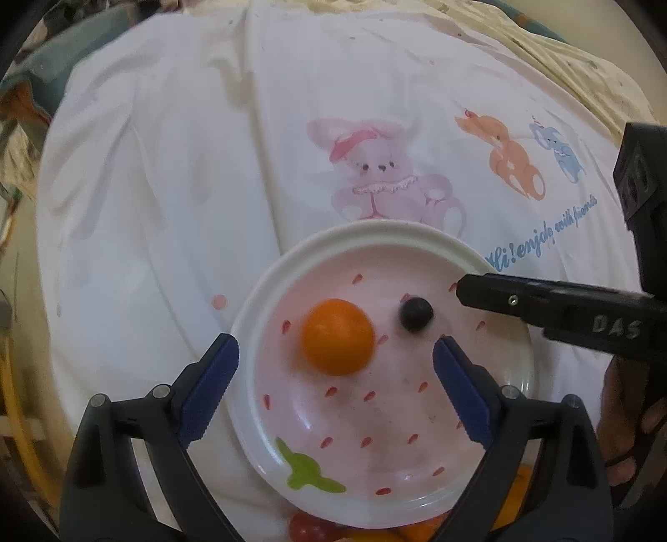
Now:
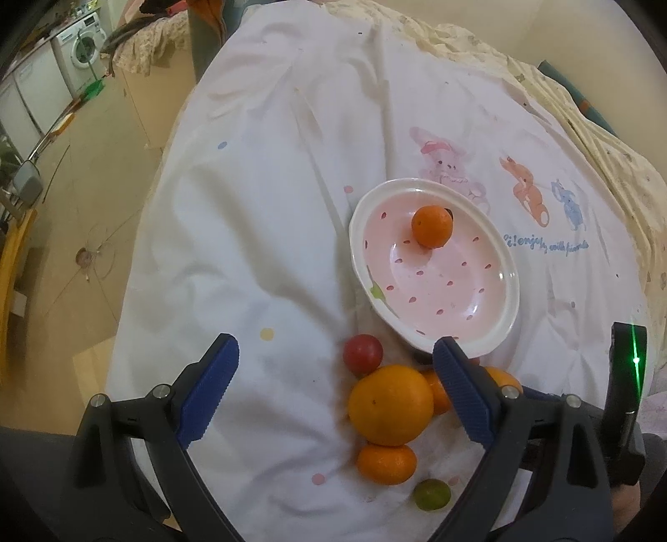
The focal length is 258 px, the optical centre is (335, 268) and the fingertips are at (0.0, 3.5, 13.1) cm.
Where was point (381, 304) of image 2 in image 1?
[310, 490]
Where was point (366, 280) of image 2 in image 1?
[276, 468]
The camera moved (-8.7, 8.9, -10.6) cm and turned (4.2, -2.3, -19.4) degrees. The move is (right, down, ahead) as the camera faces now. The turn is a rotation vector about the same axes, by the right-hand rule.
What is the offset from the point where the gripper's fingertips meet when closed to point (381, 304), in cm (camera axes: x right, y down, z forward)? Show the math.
Same point in image 1: (310, 490)
Lens distortion: too large to triangulate
Depth ≈ 19.7 cm
Right of the camera = (x - centre x) * depth / focal length = (381 - 335) * 19.7 / 258 = 3.5 cm
Down from the camera = (y - centre y) * depth / focal length = (304 - 268) * 19.7 / 258 = 2.7 cm
Offset = (right, down, depth) - fingertips = (3.5, 2.7, 19.7) - (0.0, 3.5, 13.1) = (3.5, -0.8, 6.6) cm
Between the fingers? no
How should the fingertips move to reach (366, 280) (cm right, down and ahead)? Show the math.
Same point in image 1: (276, 468)
Lens distortion: too large to triangulate
Depth ≈ 20.2 cm
Right of the camera = (x - centre x) * depth / focal length = (366 - 335) * 20.2 / 258 = 2.4 cm
Down from the camera = (y - centre y) * depth / focal length = (280 - 268) * 20.2 / 258 = 0.9 cm
Offset = (right, down, depth) - fingertips = (2.4, 0.9, 20.2) - (0.0, 3.5, 13.1) = (2.4, -2.6, 7.1) cm
Between the fingers? no
